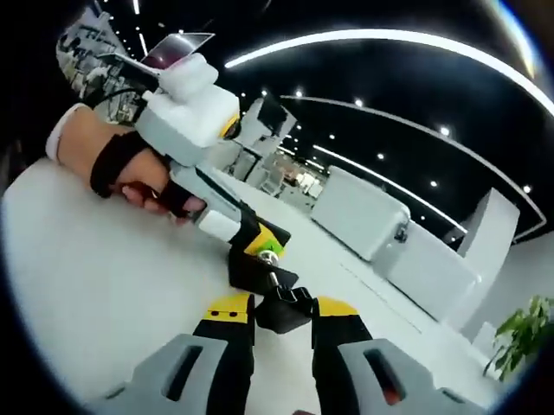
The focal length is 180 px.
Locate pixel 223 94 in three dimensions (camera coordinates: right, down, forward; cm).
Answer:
(-4.3, -8.1, 10.6)

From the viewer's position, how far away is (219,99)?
105 mm

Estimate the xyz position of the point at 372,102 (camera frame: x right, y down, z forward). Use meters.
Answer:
(1.596, -1.919, 2.620)

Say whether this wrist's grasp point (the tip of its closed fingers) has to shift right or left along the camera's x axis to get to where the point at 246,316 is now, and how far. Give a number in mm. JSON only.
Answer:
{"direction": "left", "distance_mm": 30}

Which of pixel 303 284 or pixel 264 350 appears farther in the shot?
pixel 303 284

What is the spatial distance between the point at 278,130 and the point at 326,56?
1.781 metres

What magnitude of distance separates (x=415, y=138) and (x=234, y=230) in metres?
3.870

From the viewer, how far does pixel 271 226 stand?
178 millimetres

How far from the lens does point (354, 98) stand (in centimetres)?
284.8

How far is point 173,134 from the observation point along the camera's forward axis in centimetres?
9.7

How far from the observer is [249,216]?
0.529ft

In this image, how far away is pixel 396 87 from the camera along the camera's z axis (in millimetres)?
1948

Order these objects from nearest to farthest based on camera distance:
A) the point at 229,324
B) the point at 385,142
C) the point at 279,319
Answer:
the point at 229,324 → the point at 279,319 → the point at 385,142

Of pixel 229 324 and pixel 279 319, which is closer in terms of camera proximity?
pixel 229 324

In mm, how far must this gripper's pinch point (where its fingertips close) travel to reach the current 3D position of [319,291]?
114

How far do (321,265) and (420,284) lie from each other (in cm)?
49.4

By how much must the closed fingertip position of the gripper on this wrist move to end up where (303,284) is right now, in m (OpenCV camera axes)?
(0.012, 0.041, 0.086)

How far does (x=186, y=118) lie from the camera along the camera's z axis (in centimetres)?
9.8

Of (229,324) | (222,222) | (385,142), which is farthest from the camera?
(385,142)

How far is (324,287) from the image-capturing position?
0.239 meters

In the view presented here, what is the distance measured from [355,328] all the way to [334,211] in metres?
0.765

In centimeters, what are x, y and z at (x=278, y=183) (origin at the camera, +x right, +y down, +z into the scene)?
(-11.3, -43.5, 323.8)

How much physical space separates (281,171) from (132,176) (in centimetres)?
323.4

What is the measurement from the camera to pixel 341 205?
780mm

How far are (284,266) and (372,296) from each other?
22.9 centimetres

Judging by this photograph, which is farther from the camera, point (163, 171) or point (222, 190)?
point (222, 190)

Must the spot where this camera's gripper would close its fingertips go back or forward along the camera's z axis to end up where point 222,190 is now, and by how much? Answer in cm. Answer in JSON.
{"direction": "forward", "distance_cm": 3.7}
